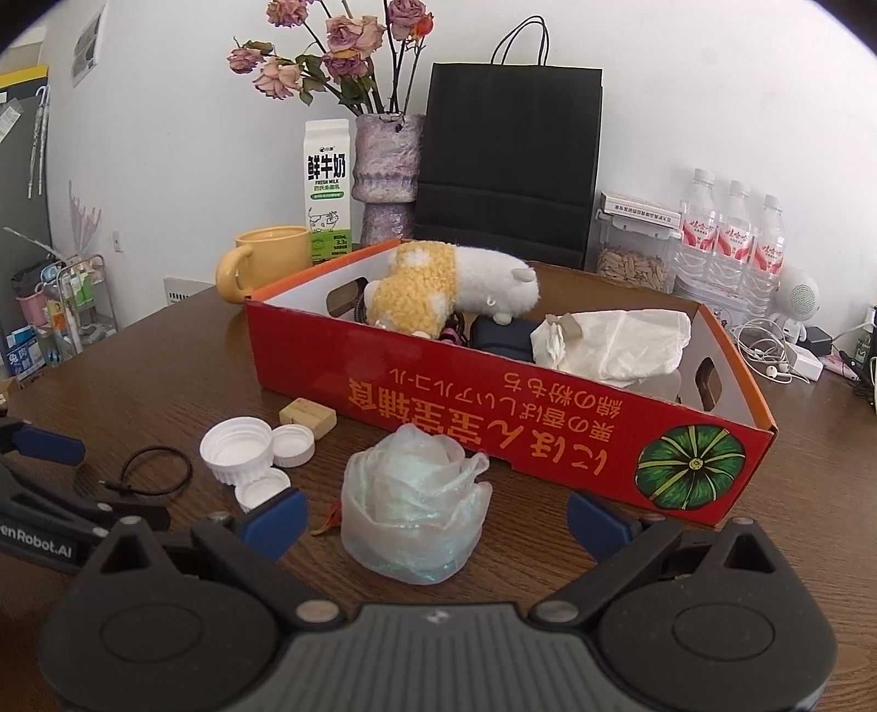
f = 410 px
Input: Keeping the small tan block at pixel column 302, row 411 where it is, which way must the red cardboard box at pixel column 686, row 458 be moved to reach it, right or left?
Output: left
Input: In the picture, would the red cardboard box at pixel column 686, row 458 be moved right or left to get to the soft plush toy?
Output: left
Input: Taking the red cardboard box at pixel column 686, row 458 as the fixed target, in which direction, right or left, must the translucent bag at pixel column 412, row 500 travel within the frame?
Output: right
